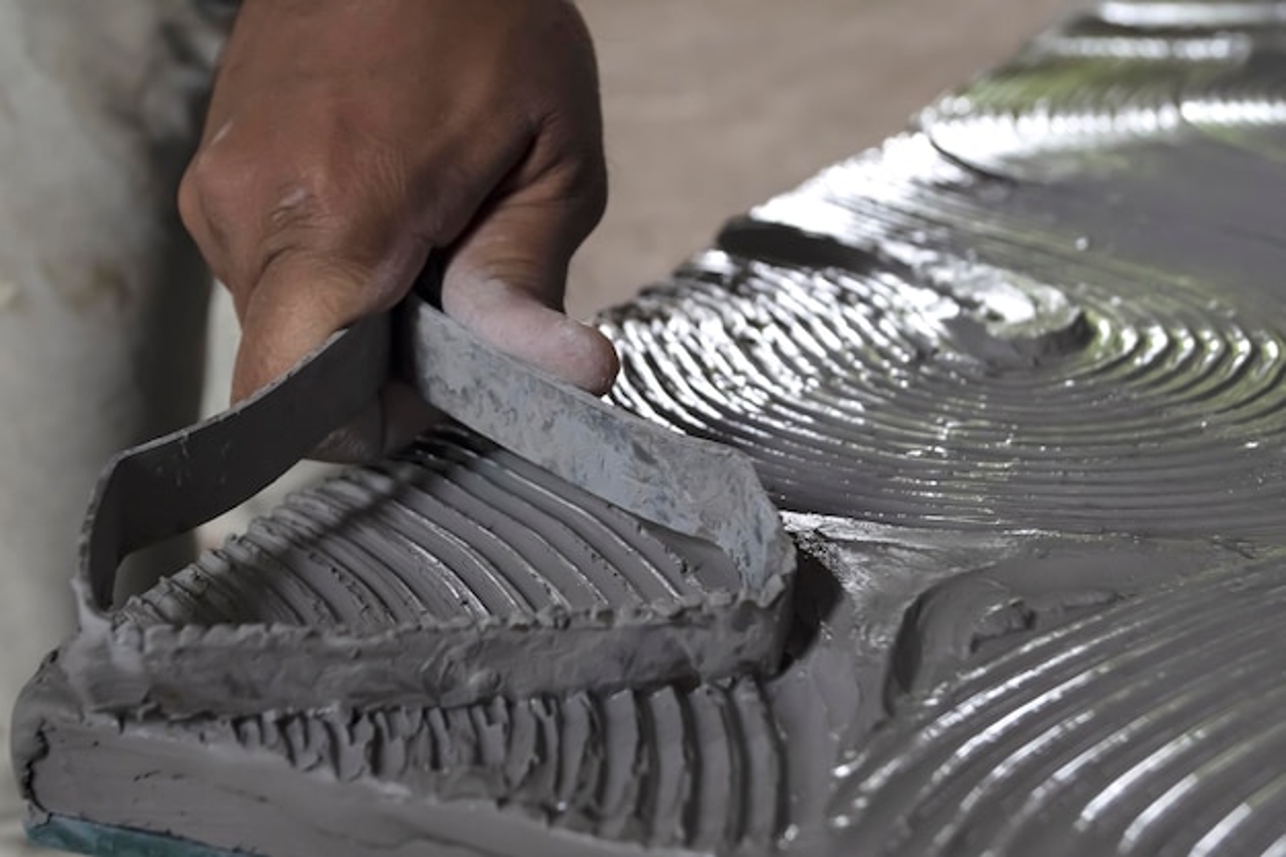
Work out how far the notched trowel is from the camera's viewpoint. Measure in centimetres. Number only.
46.7
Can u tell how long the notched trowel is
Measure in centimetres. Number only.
14.5
